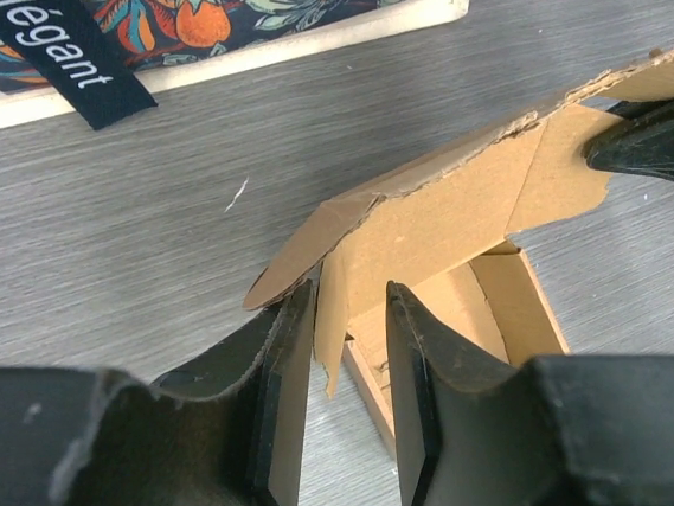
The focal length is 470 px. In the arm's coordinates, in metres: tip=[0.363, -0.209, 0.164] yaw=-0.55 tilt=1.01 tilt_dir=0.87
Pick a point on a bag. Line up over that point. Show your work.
Bag: at (169, 5)
Spot straight below the gripper: (294, 287)
Error right in the image ≈ -0.068 m
Error up in the image ≈ 0.124 m
Image right, in the arm's axes = (cos(yaw), sin(yaw)) = (cos(-0.55), sin(-0.55)) = (0.853, -0.523)
Image up, in the arm's axes = (-sin(yaw), cos(yaw)) = (0.523, 0.853)
Move = error right × image right + error up × image up = -0.068 × (0.853, -0.523) + 0.124 × (0.523, 0.853) = (0.007, 0.141) m
New position = tip + move = (0.363, -0.209) + (0.007, 0.141) = (0.370, -0.068) m
Distance to move = √(0.007² + 0.141²) = 0.141 m
Lined up before the move (within 0.02 m)? 0.141 ≥ 0.02, so no
